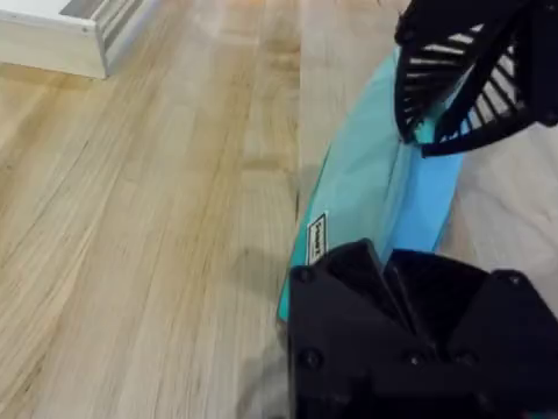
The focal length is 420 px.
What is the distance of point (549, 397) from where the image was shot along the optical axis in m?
0.084

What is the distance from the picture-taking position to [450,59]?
0.199 metres

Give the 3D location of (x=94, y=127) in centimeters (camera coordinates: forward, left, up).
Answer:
(35.6, 15.4, 6.8)

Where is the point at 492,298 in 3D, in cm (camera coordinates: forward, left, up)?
(12.0, -6.1, -2.5)

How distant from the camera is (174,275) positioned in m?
0.277

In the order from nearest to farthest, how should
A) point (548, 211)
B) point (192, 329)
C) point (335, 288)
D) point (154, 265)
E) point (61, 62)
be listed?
1. point (335, 288)
2. point (192, 329)
3. point (154, 265)
4. point (548, 211)
5. point (61, 62)

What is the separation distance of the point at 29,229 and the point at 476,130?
28.2 cm

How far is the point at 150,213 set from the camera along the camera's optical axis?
306 millimetres

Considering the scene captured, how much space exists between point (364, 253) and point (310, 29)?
1.375 ft

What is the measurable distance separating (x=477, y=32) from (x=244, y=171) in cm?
20.1

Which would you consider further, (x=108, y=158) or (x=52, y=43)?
(x=52, y=43)

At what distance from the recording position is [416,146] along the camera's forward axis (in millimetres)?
232

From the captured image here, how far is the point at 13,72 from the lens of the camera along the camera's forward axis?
38.9 centimetres

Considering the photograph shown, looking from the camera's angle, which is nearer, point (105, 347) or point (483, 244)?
point (105, 347)

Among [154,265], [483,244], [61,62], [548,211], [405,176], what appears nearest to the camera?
[405,176]

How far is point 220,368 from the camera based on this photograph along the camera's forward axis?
243 mm

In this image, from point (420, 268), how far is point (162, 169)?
0.796 ft

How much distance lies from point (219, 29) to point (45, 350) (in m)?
0.375

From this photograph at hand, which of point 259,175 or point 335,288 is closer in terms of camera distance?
point 335,288

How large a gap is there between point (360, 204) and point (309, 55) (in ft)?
0.937

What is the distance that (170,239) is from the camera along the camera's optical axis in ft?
0.966

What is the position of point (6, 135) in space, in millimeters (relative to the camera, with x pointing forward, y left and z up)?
(339, 216, 58)

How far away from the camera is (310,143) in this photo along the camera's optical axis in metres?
0.374
